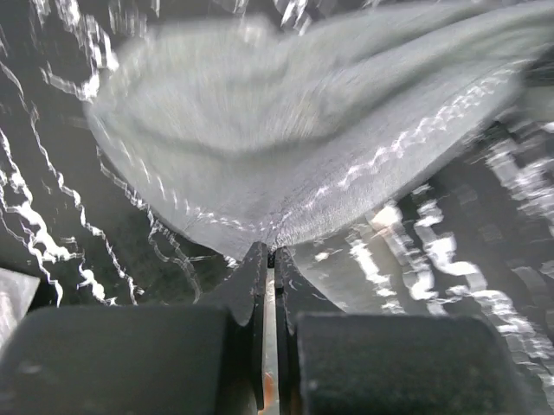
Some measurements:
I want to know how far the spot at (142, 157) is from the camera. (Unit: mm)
313 mm
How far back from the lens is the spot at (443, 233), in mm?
344 mm
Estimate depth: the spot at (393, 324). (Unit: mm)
37 mm
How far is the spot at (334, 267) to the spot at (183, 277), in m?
0.139 m
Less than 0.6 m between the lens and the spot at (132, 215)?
yes
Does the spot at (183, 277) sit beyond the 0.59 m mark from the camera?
no
